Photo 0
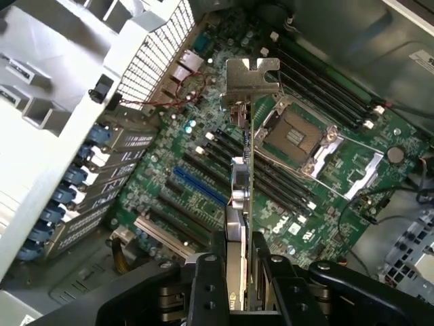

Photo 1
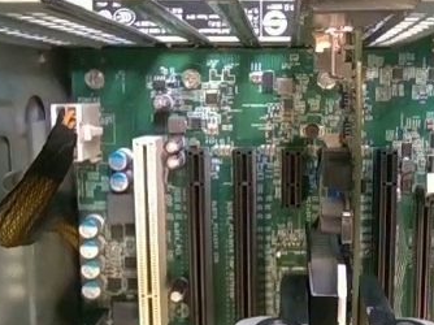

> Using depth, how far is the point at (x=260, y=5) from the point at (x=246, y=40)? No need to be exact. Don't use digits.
Eighty-three millimetres
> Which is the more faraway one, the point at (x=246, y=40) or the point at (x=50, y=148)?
The point at (x=246, y=40)
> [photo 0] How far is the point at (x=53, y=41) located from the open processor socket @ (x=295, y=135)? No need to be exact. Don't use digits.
Three hundred thirty-one millimetres
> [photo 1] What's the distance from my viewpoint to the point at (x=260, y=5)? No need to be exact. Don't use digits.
One hundred twenty-five millimetres
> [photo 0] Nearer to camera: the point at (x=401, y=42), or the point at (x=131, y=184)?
The point at (x=401, y=42)
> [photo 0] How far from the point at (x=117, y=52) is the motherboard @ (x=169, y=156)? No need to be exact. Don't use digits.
One hundred seventy-two millimetres
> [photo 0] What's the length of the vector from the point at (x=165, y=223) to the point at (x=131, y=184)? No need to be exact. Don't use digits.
Sixty-six millimetres
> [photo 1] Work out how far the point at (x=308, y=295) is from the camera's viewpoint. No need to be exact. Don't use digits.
One hundred thirty-five millimetres
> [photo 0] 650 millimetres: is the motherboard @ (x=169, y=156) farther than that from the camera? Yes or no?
No
